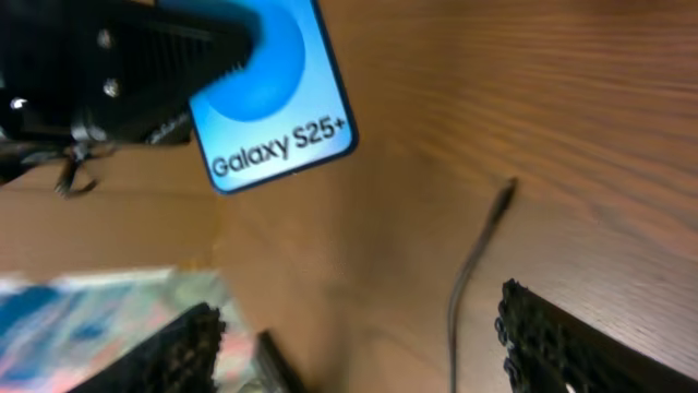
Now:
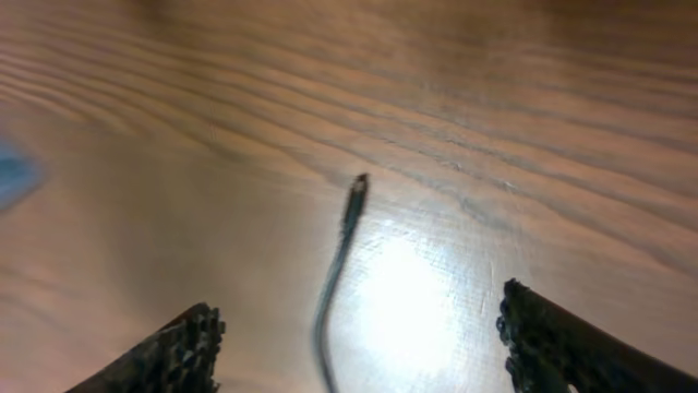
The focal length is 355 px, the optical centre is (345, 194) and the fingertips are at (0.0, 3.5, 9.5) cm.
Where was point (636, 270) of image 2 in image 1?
out of view
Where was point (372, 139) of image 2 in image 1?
[527, 152]
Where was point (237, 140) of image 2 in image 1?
[434, 150]
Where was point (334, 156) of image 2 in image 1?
[495, 164]
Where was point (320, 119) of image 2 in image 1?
[492, 137]
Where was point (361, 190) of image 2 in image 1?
[510, 190]
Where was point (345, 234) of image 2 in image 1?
[490, 223]
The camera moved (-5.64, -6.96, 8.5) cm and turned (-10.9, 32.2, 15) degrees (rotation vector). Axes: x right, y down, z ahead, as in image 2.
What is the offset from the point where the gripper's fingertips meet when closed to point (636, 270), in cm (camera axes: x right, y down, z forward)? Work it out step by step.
Same point in image 1: out of view, so can't triangulate
Estimated depth: about 17.2 cm
Right of the camera: about 14.3 cm
Down from the camera: about 3.7 cm
From the fingertips = (right, down, depth) - fingertips = (14.3, 3.7, 17.2) - (0.0, 3.5, 9.5) = (14.3, 0.2, 7.7) cm
Between the fingers? no
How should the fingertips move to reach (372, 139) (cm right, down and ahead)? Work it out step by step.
Same point in image 1: (527, 152)
Lens distortion: small
With the camera's turn undone = (527, 152) rotated by (10.9, -32.2, -15) degrees = (294, 70)
Disparity in x = 294 - 372 = -78 px
Pixels from centre = 294 - 345 = -51 px
Depth = (focal length * move right - pixels from centre * move ahead) / disparity = (355 * (-5.64) - (-51) * 8.5) / (-78) = (-2002.2 - (-433.5)) / (-78) = -1568.7 / (-78) = 20.1 cm
Right of the camera = (x - centre x) * depth / focal length = (372 - 345) * 20.1 / 355 = 1.5 cm
Down from the camera = (y - centre y) * depth / focal length = (139 - 194) * 20.1 / 355 = -3.1 cm
From the fingertips = (right, down, depth) - fingertips = (1.5, -3.1, 20.1) - (0.0, 3.5, 9.5) = (1.5, -6.6, 10.6) cm
Between the fingers? no
